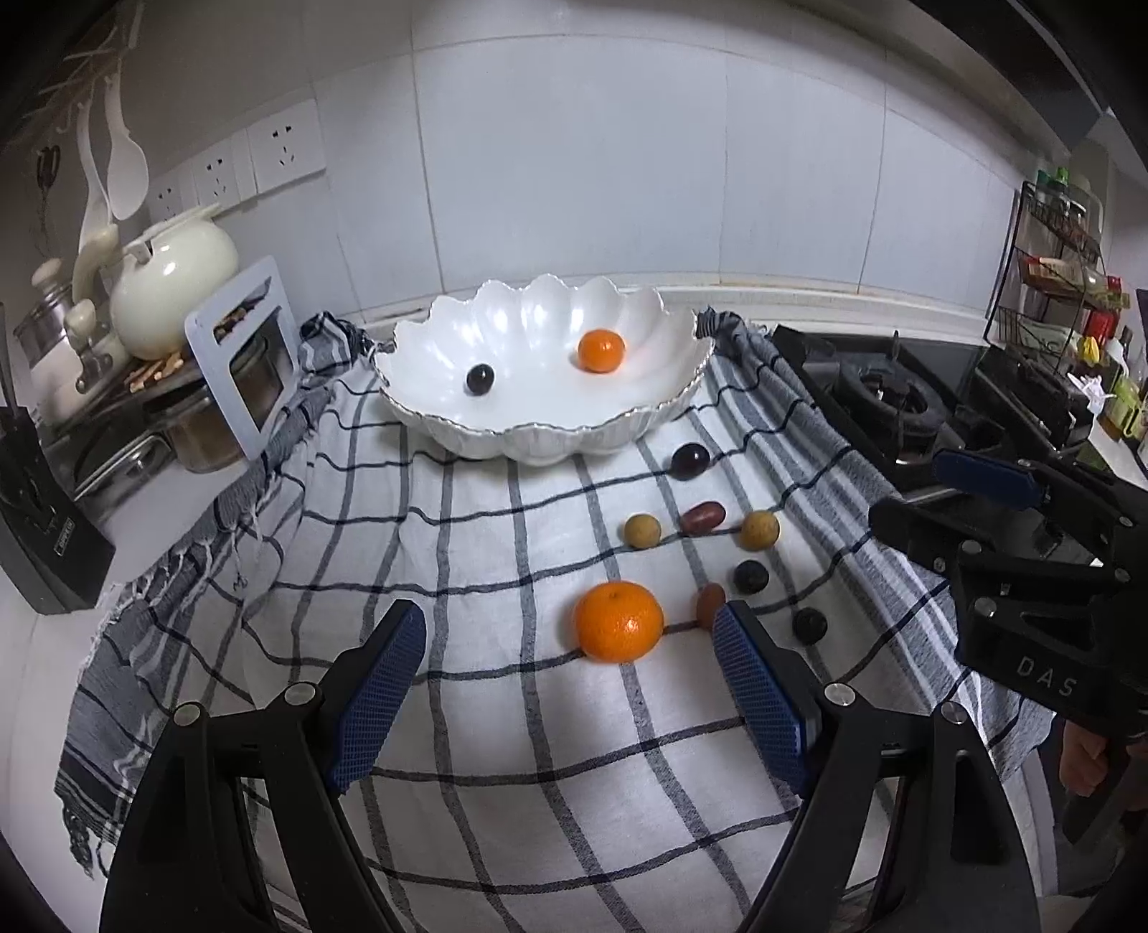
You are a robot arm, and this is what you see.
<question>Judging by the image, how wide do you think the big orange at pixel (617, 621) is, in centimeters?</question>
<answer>Around 4.6 centimeters</answer>
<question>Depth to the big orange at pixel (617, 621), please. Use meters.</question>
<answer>Around 0.209 meters</answer>
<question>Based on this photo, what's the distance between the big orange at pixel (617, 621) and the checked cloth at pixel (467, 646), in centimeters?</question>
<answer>Around 8.9 centimeters</answer>
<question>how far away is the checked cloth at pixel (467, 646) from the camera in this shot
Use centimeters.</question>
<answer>Around 23.5 centimeters</answer>
